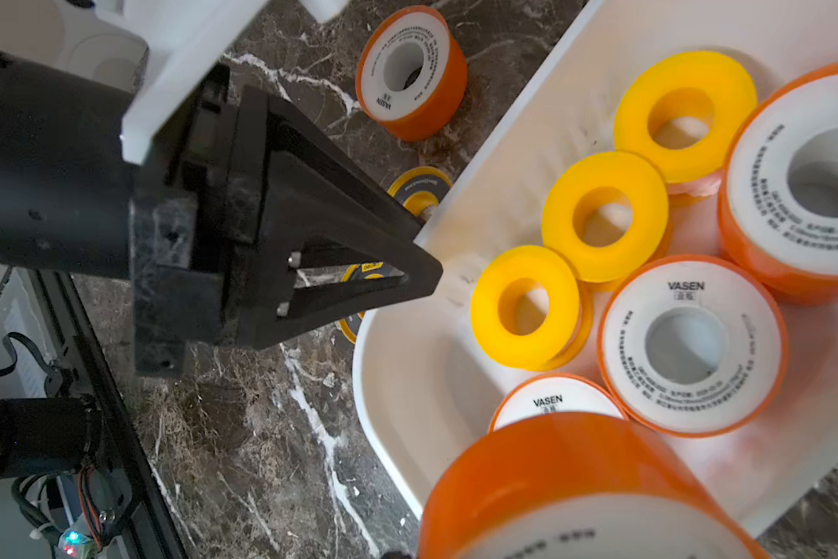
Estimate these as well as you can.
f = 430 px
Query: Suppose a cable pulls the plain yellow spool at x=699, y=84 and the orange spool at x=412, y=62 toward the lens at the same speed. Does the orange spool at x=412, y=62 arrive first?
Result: No
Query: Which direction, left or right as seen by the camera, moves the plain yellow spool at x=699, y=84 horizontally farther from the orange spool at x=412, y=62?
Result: Right
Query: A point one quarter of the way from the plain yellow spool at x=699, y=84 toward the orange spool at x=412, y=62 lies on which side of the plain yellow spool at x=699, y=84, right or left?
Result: Left
